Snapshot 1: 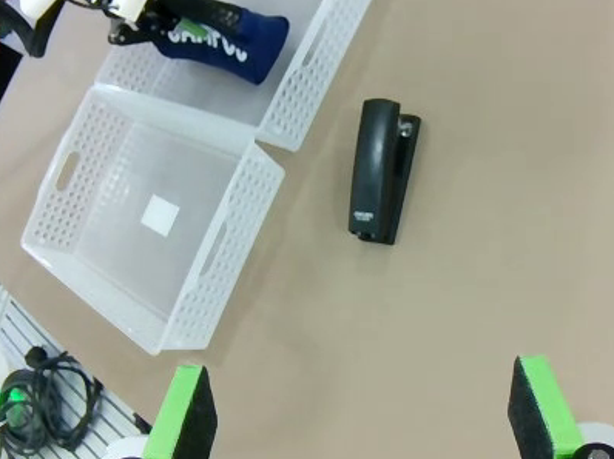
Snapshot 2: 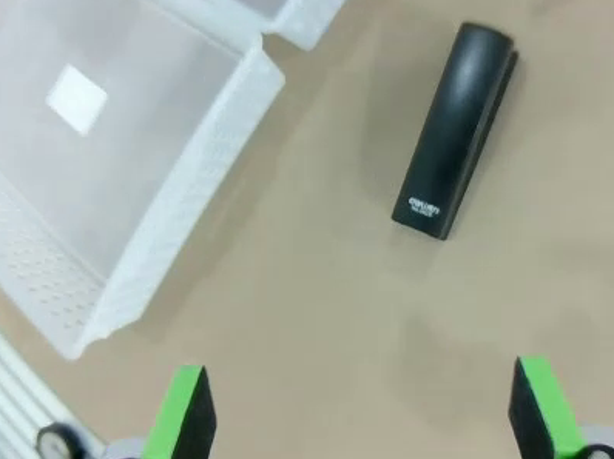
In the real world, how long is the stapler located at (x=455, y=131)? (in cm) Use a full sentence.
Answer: At full length, the stapler located at (x=455, y=131) measures close to 11.0cm.
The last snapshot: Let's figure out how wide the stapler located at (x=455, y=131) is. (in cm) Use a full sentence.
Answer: To grasp the stapler located at (x=455, y=131), the gripper must open about 3.2cm.
